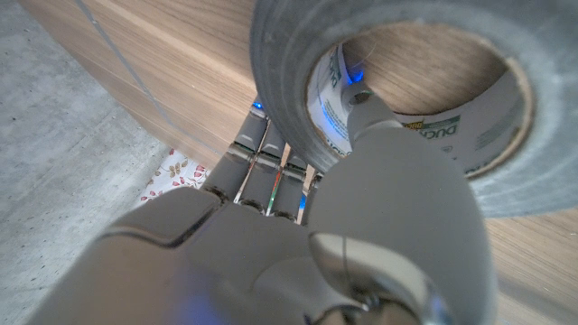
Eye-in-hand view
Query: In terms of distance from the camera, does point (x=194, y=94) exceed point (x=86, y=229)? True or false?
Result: false
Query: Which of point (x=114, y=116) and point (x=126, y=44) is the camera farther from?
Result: point (x=114, y=116)
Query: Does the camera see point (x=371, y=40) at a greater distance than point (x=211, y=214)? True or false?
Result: true
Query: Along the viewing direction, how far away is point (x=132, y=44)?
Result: 0.239 metres
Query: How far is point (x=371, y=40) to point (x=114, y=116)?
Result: 0.687 metres
